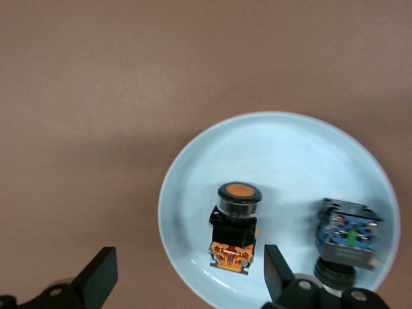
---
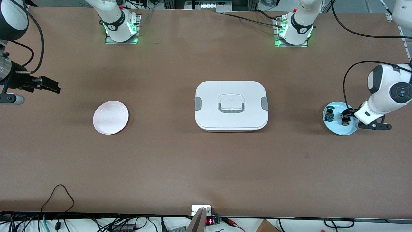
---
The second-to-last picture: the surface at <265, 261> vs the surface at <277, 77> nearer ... The surface at <265, 261>
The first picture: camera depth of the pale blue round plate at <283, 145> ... 19.6 cm
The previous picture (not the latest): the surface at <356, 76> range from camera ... 17.8 cm
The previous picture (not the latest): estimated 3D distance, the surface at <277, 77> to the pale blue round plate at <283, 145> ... 5.2 cm
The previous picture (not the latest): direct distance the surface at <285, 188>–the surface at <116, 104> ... 16.5 cm
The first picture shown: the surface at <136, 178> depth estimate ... 23.7 cm
